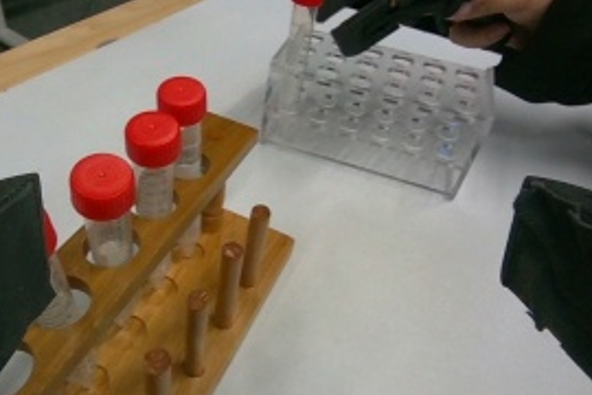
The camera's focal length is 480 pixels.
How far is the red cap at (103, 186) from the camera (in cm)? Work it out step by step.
Physical size ~ 2.2 cm
Edge pixels: (103, 154), (103, 220)
Size in the image = 220 - 154 = 66 px
Distance from the camera = focal length * physical size / size in the image = 480 * 2.2 / 66 = 16.0 cm
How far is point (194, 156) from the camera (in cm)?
21.7
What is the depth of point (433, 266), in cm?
30.5
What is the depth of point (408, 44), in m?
0.542
